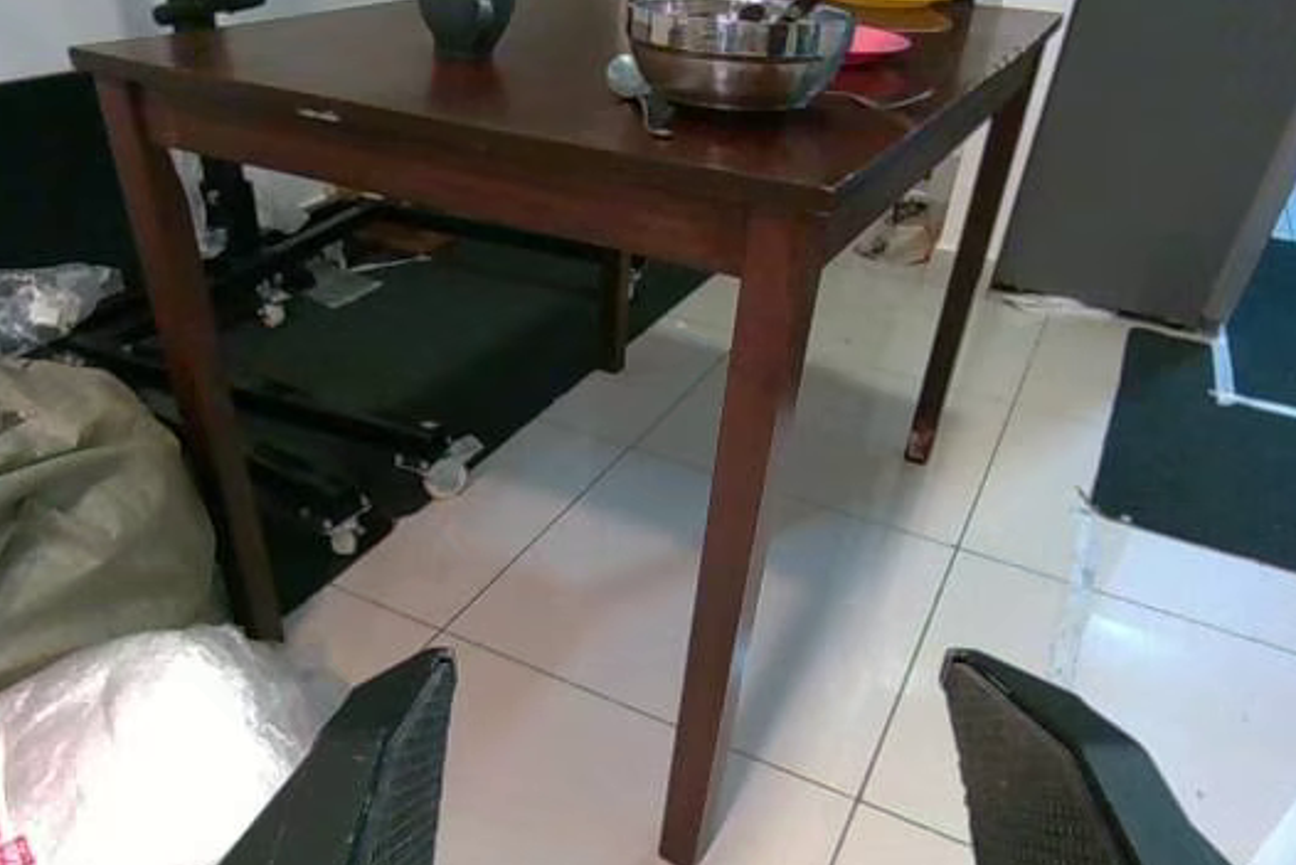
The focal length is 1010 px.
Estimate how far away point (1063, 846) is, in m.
0.084
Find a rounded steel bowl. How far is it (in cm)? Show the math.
Location: (737, 48)
Opposite edges: (629, 45), (843, 61)
Apparent span = √((843 - 629)² + (61 - 45)²) = 215 px
Physical span ≈ 14.9 cm
Depth = focal length × physical span / apparent span = 1010 × 14.9 / 215 = 70.0 cm
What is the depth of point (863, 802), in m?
1.057
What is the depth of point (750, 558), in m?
0.748
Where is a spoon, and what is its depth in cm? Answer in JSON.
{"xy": [627, 80], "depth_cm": 76.4}
